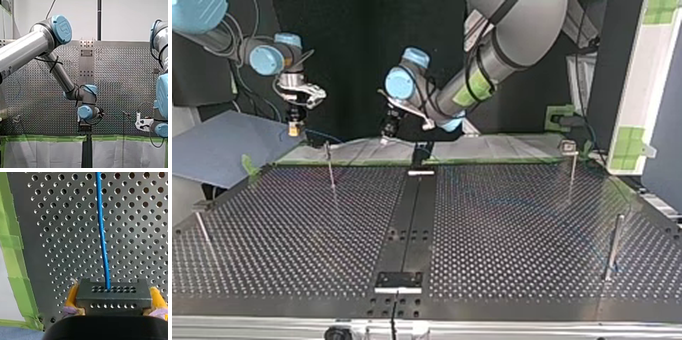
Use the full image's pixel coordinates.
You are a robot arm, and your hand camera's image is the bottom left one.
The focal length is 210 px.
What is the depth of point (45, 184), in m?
0.310
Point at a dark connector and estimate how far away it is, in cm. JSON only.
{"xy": [112, 293], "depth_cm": 11.7}
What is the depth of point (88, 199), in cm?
31.4
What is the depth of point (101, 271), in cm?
38.2
